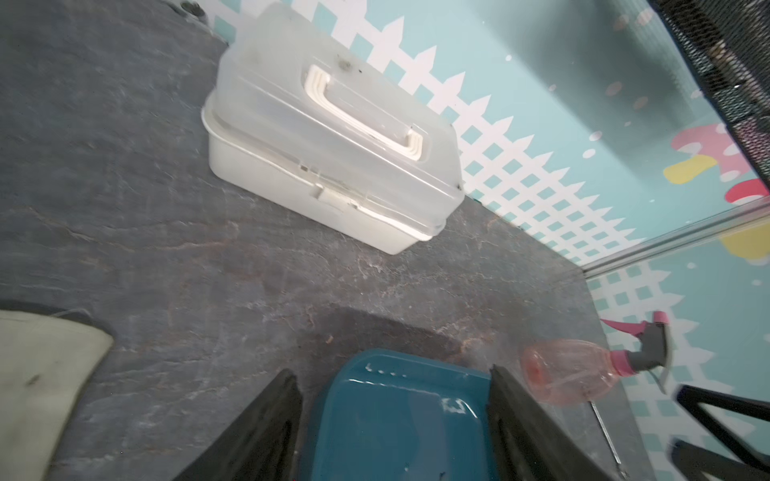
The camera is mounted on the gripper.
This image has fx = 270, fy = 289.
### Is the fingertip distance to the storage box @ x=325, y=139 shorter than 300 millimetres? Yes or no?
yes

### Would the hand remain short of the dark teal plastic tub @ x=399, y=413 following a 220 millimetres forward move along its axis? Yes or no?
no

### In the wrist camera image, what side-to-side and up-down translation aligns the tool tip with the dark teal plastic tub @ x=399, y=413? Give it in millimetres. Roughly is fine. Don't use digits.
right twelve millimetres / down one hundred ninety-seven millimetres

